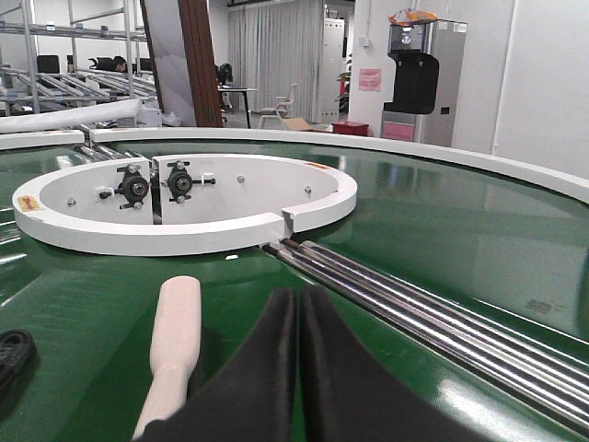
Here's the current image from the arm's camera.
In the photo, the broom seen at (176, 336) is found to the left of the gripper.
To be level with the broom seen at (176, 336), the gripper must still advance 195 mm.
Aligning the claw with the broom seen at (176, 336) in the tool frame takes 91 mm left and 152 mm down.
